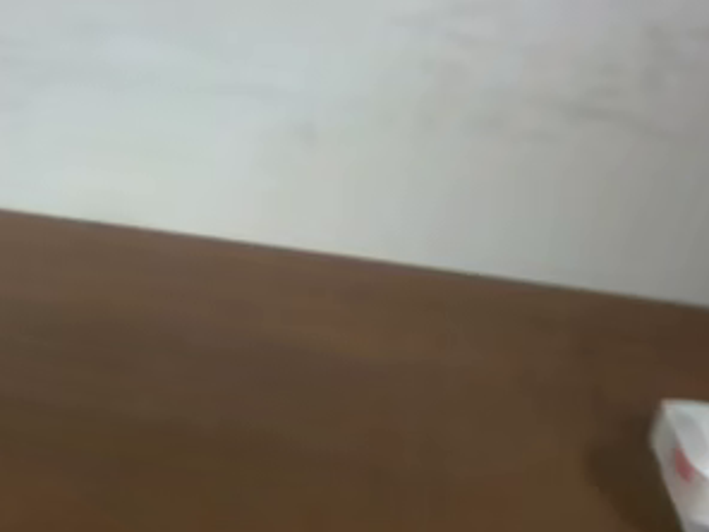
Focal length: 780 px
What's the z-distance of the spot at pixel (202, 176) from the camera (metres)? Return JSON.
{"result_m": 0.621}

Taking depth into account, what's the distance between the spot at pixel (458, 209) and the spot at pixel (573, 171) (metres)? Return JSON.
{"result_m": 0.084}

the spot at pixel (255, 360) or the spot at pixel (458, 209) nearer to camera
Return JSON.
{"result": "spot at pixel (255, 360)"}

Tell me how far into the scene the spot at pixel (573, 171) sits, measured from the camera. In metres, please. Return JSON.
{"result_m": 0.602}

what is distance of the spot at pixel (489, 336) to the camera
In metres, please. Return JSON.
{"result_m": 0.548}

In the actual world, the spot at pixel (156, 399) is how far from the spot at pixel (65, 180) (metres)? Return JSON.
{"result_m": 0.284}

